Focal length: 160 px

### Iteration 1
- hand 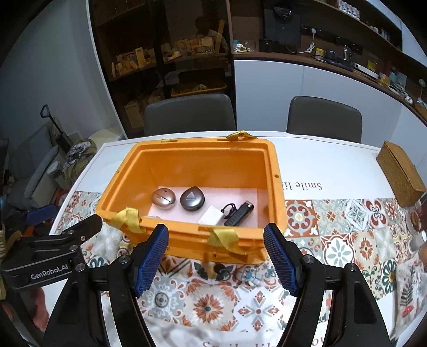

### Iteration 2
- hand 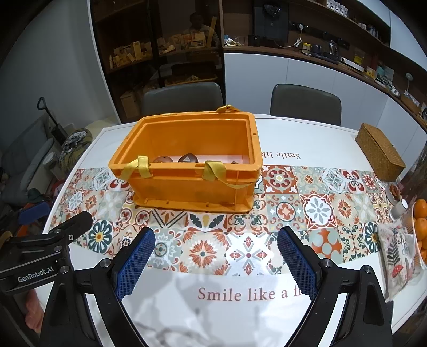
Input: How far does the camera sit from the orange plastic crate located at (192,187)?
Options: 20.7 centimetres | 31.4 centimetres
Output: 31.4 centimetres
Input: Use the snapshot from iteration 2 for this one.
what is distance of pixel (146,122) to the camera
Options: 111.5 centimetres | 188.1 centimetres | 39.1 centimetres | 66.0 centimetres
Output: 39.1 centimetres
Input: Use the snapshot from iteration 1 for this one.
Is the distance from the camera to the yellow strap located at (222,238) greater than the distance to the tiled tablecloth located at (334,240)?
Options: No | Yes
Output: No
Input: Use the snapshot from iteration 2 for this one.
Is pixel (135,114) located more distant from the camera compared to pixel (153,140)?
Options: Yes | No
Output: Yes
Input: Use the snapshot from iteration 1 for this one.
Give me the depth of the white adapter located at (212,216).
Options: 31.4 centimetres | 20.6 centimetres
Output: 31.4 centimetres
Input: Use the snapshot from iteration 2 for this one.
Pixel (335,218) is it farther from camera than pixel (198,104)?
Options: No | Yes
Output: No
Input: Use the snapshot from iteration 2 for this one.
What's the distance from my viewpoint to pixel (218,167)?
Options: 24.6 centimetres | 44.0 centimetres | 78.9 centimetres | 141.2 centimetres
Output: 24.6 centimetres
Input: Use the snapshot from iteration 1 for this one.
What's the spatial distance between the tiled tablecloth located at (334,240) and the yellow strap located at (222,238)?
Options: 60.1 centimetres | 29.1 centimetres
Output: 29.1 centimetres
